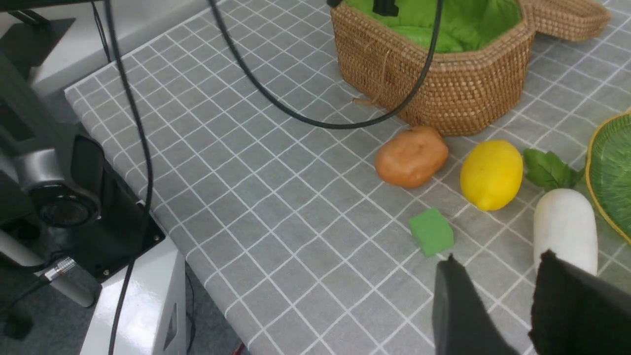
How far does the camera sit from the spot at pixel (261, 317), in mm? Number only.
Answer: 486
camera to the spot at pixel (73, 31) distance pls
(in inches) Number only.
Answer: 37.8
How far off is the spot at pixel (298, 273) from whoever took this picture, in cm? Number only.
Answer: 51.0
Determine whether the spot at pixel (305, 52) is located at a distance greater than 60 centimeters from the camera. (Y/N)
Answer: Y
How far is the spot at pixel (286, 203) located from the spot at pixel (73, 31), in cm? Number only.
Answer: 71.5
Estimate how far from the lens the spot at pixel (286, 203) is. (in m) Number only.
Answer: 0.576
